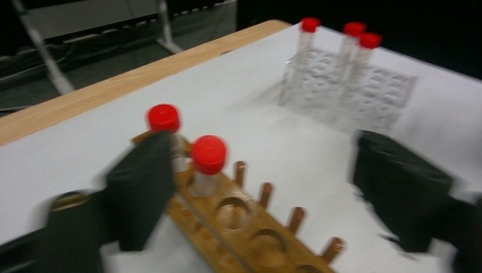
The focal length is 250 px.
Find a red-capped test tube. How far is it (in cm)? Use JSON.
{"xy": [209, 149], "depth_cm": 13.7}
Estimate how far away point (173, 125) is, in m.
0.155
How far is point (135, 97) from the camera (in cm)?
38.5
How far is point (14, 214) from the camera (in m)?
0.242
